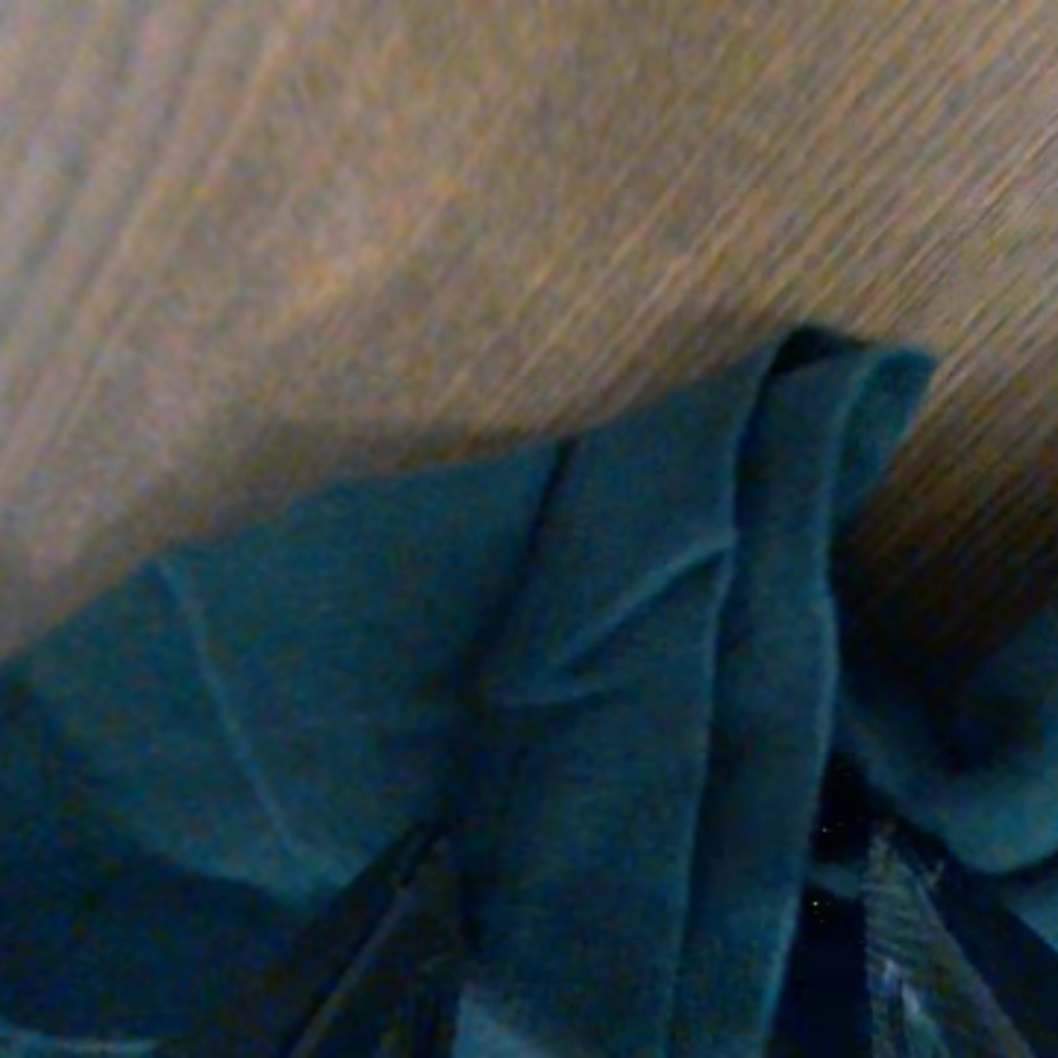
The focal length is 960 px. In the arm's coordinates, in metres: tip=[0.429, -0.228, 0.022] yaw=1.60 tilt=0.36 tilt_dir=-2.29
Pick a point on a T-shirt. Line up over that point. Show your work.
T-shirt: pixel (668, 677)
Going straight down, the gripper lands at: (660, 868)
Error right in the picture ≈ -0.002 m
Error up in the picture ≈ 0.017 m
Picture right, in the arm's axes = (cos(yaw), sin(yaw)) = (cos(1.60), sin(1.60)) = (-0.029, 1.000)
Picture up, in the arm's axes = (-sin(yaw), cos(yaw)) = (-1.000, -0.029)
Move = error right × picture right + error up × picture up = -0.002 × (-0.029, 1.000) + 0.017 × (-1.000, -0.029) = (-0.017, -0.002) m
New position = tip + move = (0.429, -0.228) + (-0.017, -0.002) = (0.412, -0.230) m
Length of the move = √((-0.017)² + (-0.002)²) = 0.017 m
Lined up to begin with (within 0.02 m)? 0.017 < 0.02, so yes
